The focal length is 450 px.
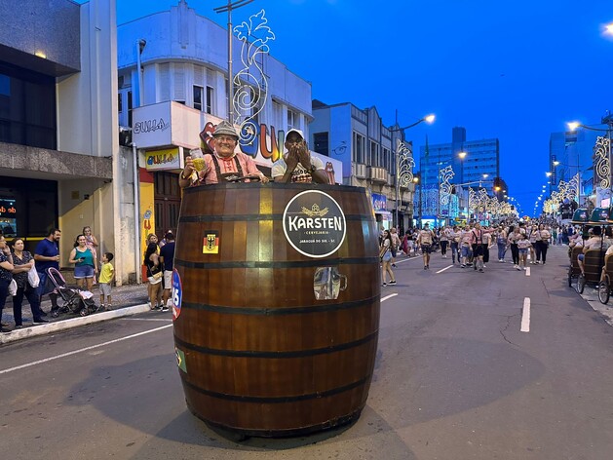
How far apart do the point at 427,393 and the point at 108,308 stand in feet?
24.5

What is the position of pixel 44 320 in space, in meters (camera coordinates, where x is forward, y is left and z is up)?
(8.23, 4.77, -1.64)

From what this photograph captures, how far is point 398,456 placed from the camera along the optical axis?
10.4 feet

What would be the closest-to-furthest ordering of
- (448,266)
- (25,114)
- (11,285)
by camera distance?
(11,285) < (25,114) < (448,266)

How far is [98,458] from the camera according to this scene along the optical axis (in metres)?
3.22

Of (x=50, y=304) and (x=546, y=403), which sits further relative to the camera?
(x=50, y=304)

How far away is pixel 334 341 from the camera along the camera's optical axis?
300cm

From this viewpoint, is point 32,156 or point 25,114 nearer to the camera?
point 32,156

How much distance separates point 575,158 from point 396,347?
74.6 m

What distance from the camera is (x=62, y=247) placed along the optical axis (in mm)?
13860

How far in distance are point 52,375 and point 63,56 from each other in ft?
36.0

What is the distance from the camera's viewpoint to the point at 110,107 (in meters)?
13.3

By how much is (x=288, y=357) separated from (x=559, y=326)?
6190mm

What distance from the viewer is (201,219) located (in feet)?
9.98

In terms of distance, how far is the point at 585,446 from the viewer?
10.9 ft

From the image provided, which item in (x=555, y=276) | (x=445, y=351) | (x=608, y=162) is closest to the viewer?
(x=445, y=351)

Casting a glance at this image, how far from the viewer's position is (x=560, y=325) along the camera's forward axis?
7.51 meters

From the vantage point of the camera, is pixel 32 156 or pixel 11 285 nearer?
pixel 11 285

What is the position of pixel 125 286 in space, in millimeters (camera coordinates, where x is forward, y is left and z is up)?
(13389, 5365, -1658)

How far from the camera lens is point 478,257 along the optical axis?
1691cm

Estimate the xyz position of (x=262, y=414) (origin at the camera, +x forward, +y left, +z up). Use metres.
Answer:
(3.01, 0.29, -1.23)

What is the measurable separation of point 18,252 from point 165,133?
6.55 meters

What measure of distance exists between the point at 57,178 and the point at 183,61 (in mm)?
5950
